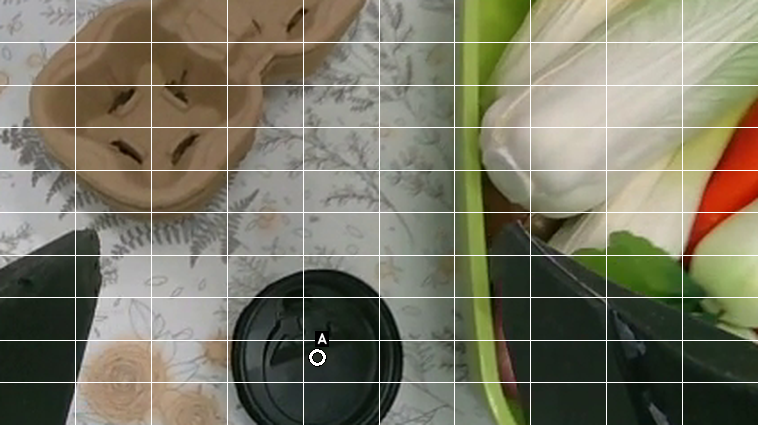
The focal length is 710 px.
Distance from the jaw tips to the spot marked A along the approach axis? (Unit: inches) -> 3.1
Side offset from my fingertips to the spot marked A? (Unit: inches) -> 0.3 to the right
